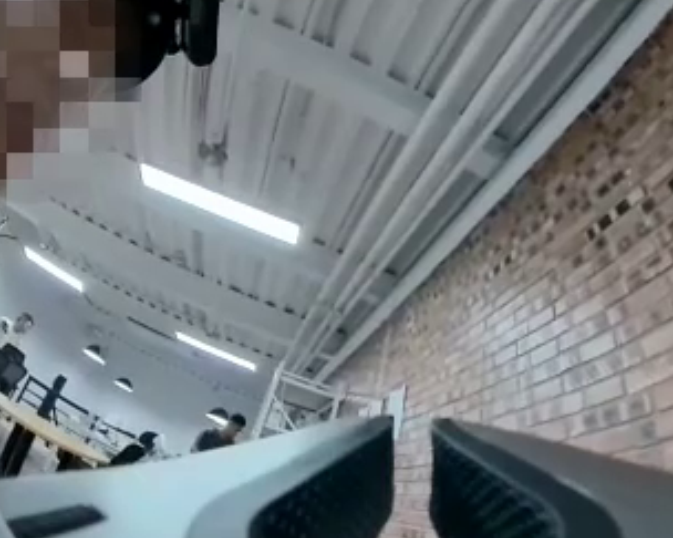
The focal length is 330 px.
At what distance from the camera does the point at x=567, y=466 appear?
0.06 m
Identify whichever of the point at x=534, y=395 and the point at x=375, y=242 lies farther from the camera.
The point at x=375, y=242
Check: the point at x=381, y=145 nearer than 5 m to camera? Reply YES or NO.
YES
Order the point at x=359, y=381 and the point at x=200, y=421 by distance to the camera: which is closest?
The point at x=359, y=381
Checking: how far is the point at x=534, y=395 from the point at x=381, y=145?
1.84 m
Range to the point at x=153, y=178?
2.19 m
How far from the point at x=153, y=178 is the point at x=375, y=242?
1.62 m
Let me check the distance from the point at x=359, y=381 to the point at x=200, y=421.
3.04 m
